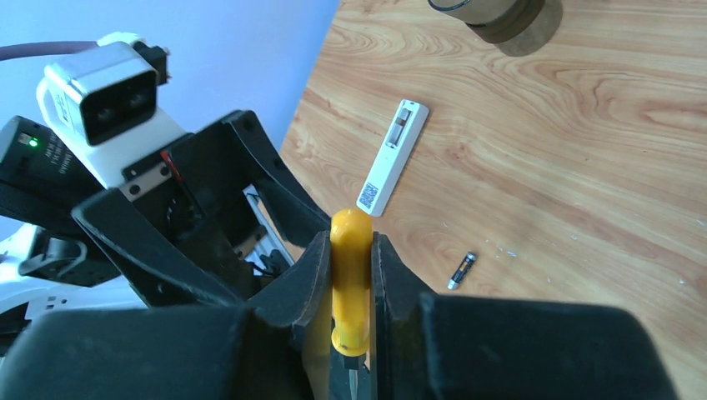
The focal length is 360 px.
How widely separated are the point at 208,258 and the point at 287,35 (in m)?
0.585

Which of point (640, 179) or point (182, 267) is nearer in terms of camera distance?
point (182, 267)

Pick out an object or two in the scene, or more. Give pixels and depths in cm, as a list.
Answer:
- handle (351, 275): 13.0 cm

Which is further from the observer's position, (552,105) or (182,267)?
(552,105)

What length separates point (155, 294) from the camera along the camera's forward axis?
7.57 inches

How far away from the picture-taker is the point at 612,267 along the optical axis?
0.860 feet

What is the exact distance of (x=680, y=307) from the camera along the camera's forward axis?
230 millimetres

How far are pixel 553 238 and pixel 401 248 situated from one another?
0.170 meters

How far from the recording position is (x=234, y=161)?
234 mm

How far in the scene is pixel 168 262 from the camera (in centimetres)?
17.7

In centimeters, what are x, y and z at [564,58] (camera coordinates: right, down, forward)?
(19.5, -12.6, 32.1)

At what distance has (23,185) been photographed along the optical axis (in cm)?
20.9

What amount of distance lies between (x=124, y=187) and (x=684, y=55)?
0.379 m

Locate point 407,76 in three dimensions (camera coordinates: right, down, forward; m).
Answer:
(0.077, -0.164, 0.480)

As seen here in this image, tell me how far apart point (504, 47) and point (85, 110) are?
1.125ft

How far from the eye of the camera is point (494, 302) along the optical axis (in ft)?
0.113

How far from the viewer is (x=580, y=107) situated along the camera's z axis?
0.301 metres

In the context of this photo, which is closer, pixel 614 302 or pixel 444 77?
pixel 614 302
